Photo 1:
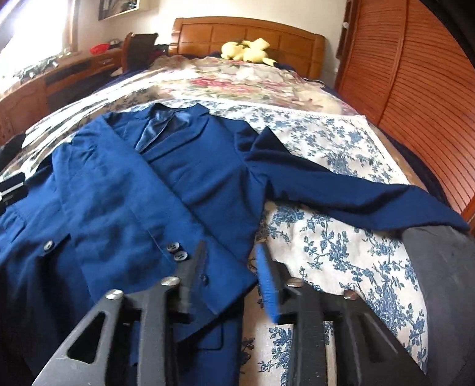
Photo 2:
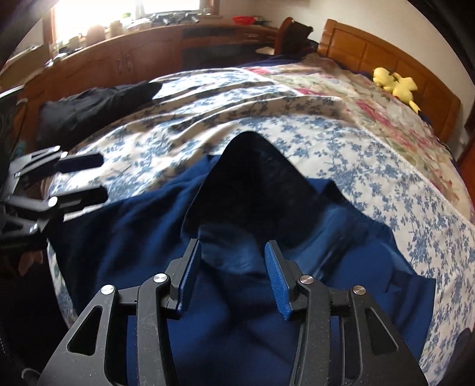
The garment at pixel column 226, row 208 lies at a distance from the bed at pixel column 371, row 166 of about 36 cm.
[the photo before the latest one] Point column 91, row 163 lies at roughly 27 cm from the camera.
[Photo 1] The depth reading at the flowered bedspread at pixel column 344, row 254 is 21 cm.
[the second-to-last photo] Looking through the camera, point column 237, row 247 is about 19 cm away.
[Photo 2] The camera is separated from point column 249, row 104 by 38 cm.
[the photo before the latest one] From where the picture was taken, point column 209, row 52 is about 139 cm away.
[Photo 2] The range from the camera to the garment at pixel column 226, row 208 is 19 cm.
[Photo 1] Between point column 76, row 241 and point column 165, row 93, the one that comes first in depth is point column 76, row 241.
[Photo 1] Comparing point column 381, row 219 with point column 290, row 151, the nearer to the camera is point column 381, row 219.
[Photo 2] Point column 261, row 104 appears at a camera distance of 39 cm.
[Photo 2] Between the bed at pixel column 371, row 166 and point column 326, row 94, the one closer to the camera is the bed at pixel column 371, row 166.
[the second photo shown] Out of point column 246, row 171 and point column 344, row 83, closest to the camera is point column 246, row 171.
